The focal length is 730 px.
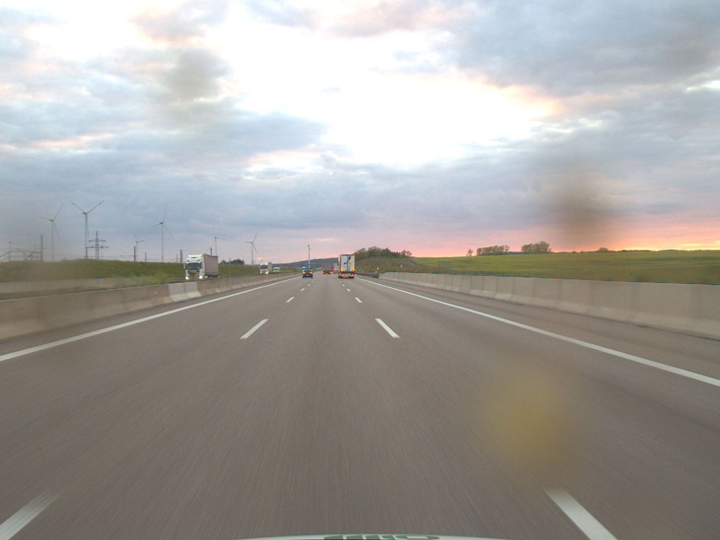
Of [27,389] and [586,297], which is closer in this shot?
[27,389]

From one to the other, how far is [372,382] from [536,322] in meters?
12.7

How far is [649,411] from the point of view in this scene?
8.14m

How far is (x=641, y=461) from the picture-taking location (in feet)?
19.9

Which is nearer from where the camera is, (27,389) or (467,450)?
(467,450)

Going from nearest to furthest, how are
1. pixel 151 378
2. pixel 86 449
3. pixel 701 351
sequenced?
pixel 86 449 < pixel 151 378 < pixel 701 351

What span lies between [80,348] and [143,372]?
4.14m

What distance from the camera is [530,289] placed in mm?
32903

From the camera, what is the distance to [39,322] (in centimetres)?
1685

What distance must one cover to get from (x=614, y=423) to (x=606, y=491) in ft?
8.06

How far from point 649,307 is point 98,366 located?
15419mm

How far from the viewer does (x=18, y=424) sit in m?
7.34

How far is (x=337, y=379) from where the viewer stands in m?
10.3

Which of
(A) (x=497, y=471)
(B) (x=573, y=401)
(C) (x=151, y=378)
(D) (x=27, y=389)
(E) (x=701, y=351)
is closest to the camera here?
(A) (x=497, y=471)

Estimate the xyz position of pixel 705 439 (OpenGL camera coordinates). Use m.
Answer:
(3.21, -1.50, -6.83)

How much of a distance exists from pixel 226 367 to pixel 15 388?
3221 mm

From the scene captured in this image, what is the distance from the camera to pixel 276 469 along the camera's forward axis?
19.1 ft

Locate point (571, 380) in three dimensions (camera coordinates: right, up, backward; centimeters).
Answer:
(296, -148, -1026)

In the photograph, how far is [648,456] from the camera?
6.20 m

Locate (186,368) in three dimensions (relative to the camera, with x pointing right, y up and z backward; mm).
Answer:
(-2771, -1494, -11516)

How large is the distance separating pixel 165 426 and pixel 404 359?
6222mm

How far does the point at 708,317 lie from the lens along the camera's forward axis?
1759cm

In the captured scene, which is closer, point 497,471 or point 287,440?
point 497,471
